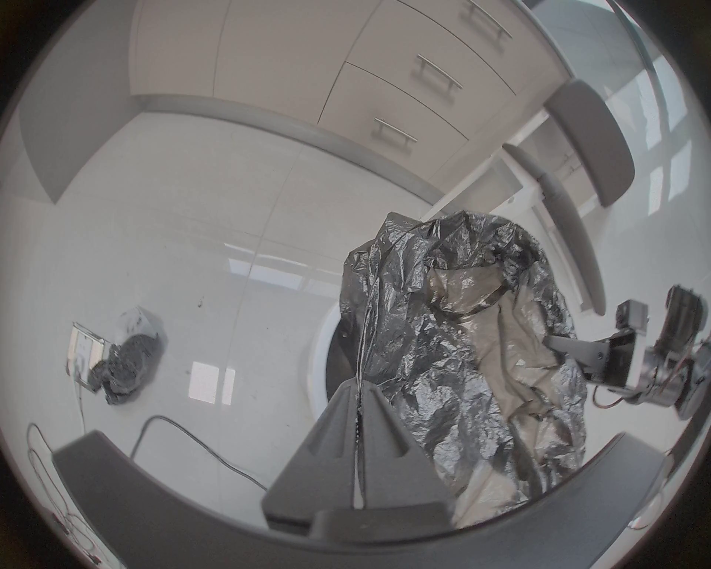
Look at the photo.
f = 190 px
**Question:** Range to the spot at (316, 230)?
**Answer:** Maybe 19.5 inches.

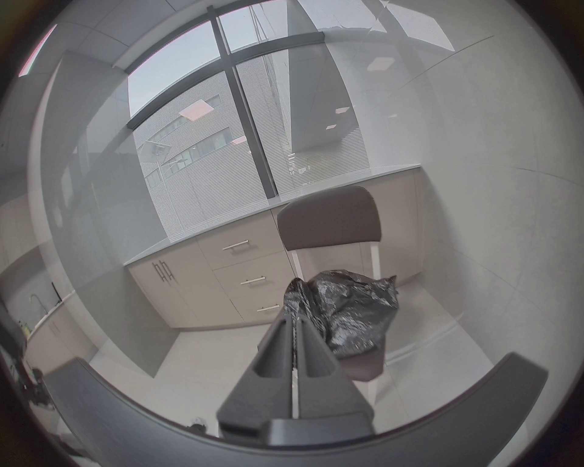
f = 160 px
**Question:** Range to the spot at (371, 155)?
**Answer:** Maybe 41.8 inches.

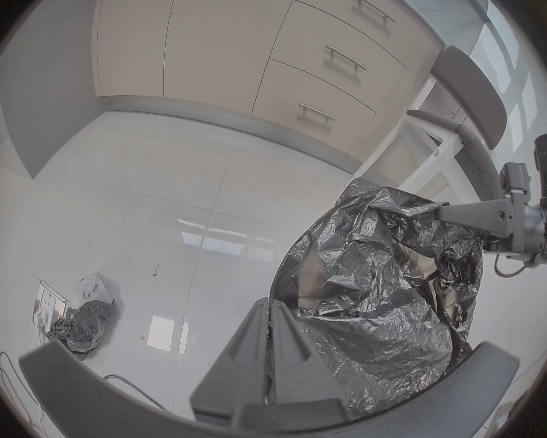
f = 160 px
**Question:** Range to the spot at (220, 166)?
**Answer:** Maybe 19.2 inches.

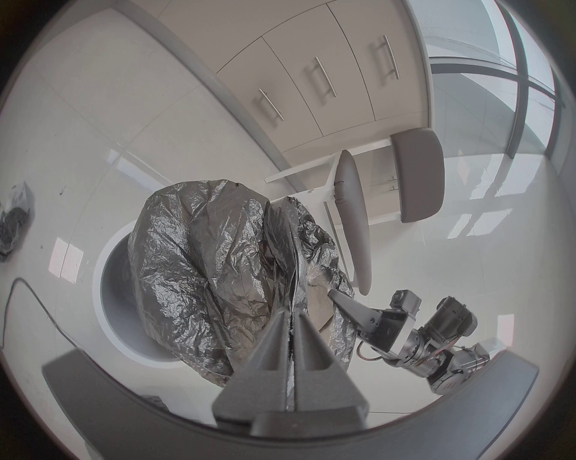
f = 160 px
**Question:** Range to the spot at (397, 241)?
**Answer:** Maybe 37.1 inches.

